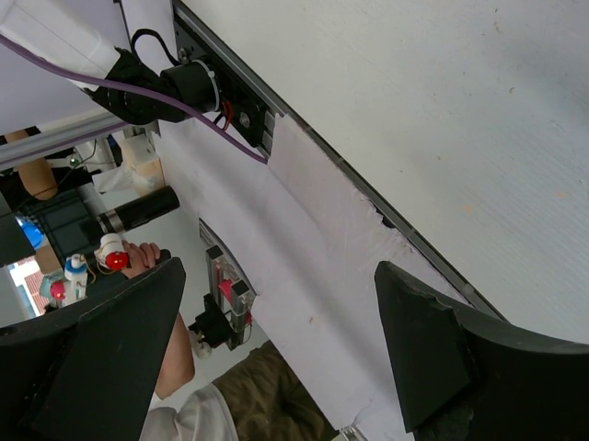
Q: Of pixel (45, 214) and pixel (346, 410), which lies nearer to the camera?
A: pixel (346, 410)
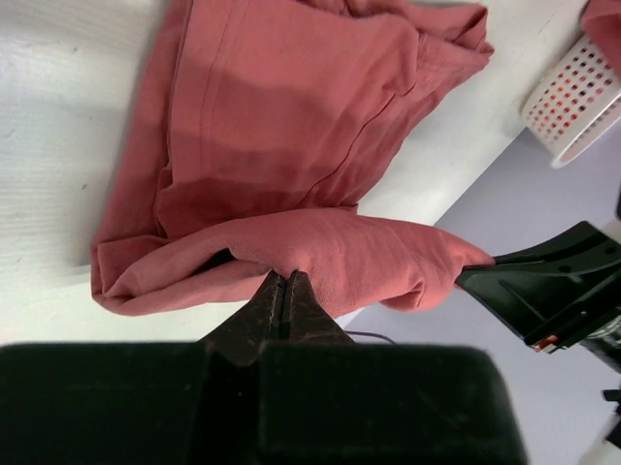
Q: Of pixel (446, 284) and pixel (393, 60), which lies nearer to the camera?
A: pixel (393, 60)
